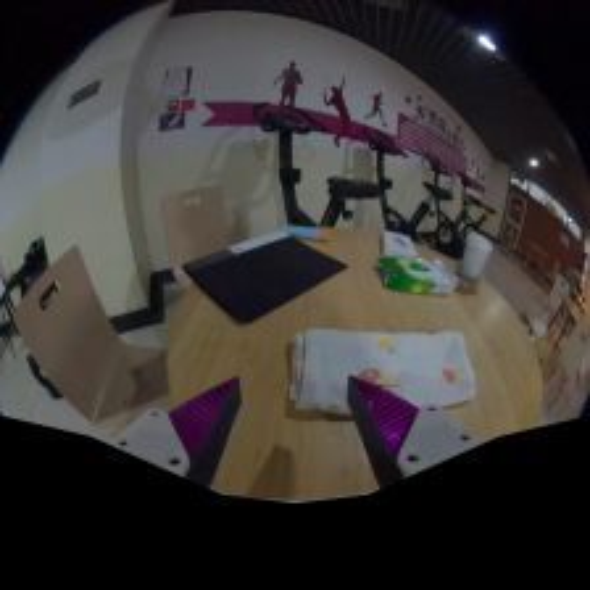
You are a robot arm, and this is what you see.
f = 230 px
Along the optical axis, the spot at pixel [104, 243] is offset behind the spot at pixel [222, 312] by 604mm.
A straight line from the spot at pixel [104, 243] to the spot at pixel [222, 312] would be 1238mm long.
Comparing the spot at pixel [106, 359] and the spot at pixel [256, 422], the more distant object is the spot at pixel [106, 359].
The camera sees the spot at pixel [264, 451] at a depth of 205mm.
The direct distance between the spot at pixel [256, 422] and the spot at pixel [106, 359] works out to 734mm.
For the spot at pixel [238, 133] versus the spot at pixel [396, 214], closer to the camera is the spot at pixel [238, 133].
